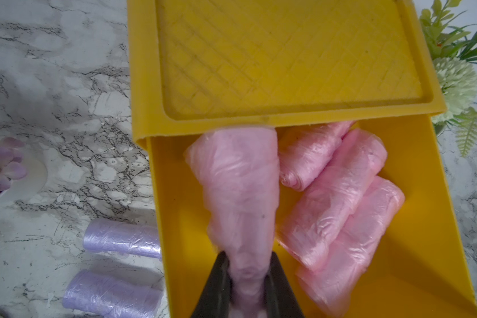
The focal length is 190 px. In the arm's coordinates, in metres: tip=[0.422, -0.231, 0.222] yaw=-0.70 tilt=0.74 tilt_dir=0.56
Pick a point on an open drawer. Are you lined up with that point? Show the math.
Open drawer: at (427, 219)
Where the gripper would land, going straight down: (243, 259)
Offset right in the picture ≈ 0.144 m
Offset up in the picture ≈ 0.012 m
Picture right, in the arm's axes = (cos(yaw), sin(yaw)) = (cos(-0.70), sin(-0.70)) = (0.765, -0.644)
Picture up, in the arm's axes = (-sin(yaw), cos(yaw)) = (0.644, 0.765)
Move = offset right × picture right + offset up × picture up = 0.144 × (0.765, -0.644) + 0.012 × (0.644, 0.765) = (0.118, -0.084) m
Target = tip + move = (0.422, -0.231) + (0.118, -0.084) = (0.540, -0.315) m
Length of the move = √(0.118² + (-0.084)²) = 0.145 m
Lined up (within 0.02 m)? 0.145 ≥ 0.02, so no
